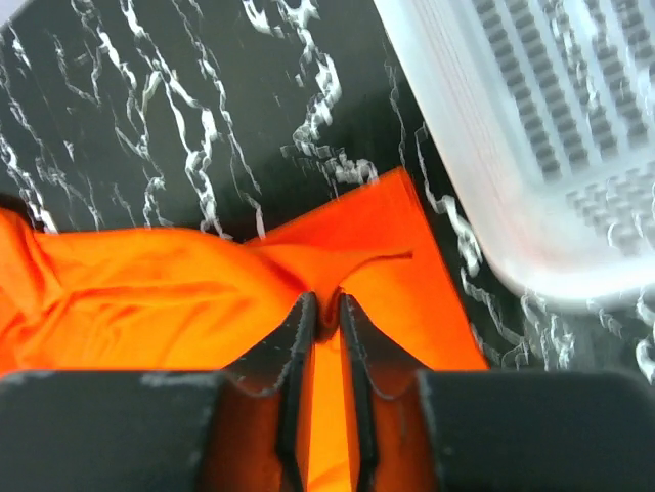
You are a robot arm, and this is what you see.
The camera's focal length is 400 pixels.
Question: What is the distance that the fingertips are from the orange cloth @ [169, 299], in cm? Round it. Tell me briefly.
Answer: Estimated at 26 centimetres.

